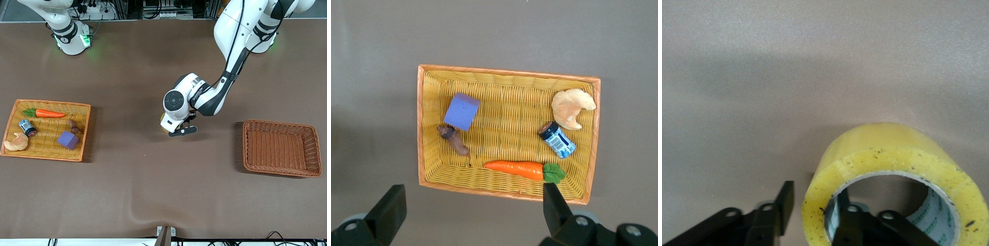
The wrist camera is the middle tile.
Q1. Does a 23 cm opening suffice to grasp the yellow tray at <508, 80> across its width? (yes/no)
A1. no

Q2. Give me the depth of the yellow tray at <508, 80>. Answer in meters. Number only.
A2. 0.522

